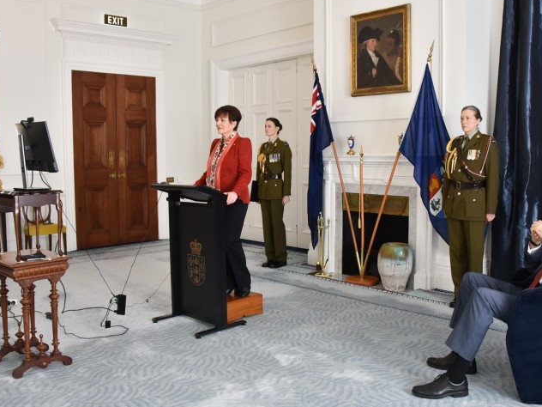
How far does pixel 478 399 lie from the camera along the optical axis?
2847 mm

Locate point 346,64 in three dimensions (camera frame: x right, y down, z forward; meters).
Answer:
(0.73, -1.33, 5.69)

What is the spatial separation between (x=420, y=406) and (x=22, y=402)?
1925 millimetres

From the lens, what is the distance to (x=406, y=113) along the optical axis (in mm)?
5234

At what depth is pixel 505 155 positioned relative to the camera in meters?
4.63

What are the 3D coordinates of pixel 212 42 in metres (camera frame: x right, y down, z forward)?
(-0.79, -2.16, 8.04)

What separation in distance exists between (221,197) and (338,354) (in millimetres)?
1228

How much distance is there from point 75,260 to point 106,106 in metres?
1.97

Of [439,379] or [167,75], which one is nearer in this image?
[439,379]

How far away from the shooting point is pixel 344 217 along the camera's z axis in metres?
5.81

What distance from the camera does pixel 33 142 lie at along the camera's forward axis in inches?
198

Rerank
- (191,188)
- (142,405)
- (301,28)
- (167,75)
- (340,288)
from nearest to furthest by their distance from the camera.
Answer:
(142,405)
(191,188)
(340,288)
(301,28)
(167,75)

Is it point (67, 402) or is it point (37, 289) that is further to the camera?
point (37, 289)

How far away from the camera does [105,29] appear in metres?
7.22

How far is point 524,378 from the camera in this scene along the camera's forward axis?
2730 mm

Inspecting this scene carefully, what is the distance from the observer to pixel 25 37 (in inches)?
264

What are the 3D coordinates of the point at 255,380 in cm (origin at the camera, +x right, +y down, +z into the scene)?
(-8, 94, 316)

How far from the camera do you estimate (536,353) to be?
268 cm

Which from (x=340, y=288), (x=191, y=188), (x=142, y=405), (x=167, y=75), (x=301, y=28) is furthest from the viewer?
(x=167, y=75)

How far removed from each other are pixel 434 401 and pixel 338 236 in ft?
9.99

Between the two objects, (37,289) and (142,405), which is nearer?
(142,405)

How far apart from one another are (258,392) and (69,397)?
0.93 m

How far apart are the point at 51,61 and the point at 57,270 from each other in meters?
4.31
